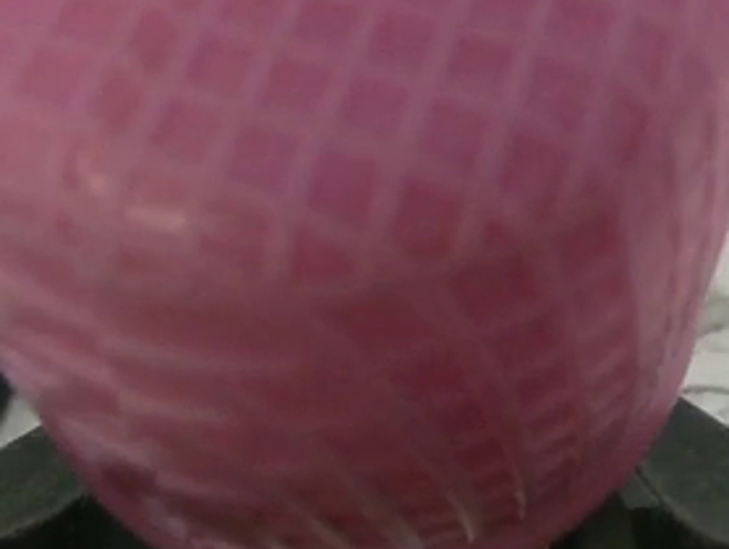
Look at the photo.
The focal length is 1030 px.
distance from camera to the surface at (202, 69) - 5.2 cm
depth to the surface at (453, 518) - 7.3 cm
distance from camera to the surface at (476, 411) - 6.2 cm
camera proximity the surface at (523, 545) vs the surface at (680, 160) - The surface at (680, 160)
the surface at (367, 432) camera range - 6.1 cm
